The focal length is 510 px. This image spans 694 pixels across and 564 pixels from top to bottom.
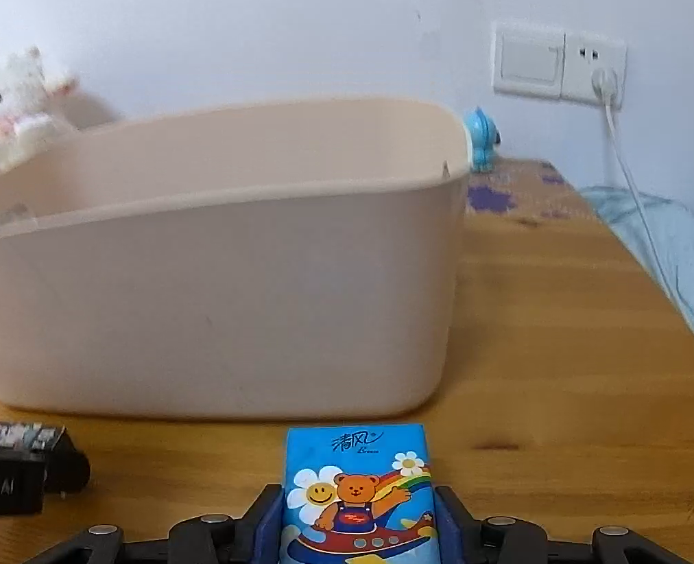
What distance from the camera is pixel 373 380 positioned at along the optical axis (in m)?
0.208

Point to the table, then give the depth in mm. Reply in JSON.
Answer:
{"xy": [570, 393], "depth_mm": 242}

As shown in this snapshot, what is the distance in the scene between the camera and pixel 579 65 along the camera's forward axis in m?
0.544

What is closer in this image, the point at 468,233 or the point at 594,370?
the point at 594,370

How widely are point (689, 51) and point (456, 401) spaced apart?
608 mm

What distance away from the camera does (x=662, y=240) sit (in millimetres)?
502

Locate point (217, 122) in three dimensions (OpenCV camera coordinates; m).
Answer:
(-0.090, -0.115, 0.343)

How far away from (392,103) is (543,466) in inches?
9.54

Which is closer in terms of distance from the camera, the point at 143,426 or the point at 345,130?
the point at 143,426

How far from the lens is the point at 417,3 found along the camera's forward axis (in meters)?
0.530

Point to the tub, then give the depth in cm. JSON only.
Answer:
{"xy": [200, 296], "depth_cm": 18.1}

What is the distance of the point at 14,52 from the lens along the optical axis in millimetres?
477

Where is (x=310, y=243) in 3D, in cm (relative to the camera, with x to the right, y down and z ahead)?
(-1.2, -1.3, 17.1)

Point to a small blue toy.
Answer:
(483, 138)

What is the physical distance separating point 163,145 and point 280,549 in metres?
0.313

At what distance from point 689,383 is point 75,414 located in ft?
1.139

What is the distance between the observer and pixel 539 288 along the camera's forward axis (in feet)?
1.090

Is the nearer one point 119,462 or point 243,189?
point 119,462

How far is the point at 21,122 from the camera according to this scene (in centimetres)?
49.0

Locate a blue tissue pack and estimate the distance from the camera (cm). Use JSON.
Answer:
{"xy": [356, 516], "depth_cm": 11.9}

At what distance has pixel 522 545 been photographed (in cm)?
7.8
